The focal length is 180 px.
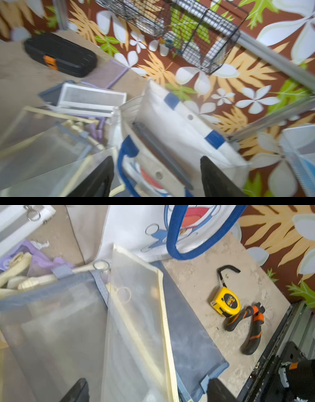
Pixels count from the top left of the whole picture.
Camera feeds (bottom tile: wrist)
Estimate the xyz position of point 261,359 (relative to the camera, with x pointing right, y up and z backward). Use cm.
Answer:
(21.7, -10.8, -40.6)

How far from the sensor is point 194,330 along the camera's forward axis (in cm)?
34.8

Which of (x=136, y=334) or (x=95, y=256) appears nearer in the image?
(x=136, y=334)

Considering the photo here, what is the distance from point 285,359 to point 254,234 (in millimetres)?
382

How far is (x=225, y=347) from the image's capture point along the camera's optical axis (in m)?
0.37

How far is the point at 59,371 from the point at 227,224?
33.7 centimetres

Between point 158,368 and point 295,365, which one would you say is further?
point 295,365

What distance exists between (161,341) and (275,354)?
0.29 meters

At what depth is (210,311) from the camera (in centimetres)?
39.3

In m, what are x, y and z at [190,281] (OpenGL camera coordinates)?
(0.072, 0.048, -0.404)

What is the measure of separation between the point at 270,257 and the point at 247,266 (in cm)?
13.7

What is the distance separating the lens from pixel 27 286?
19.3 centimetres

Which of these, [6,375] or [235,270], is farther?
[235,270]

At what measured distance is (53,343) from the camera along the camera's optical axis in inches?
7.80

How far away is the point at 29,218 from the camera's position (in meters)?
0.25

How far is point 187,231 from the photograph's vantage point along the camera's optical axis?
13.44 inches

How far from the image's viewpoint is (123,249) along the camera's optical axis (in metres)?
0.29
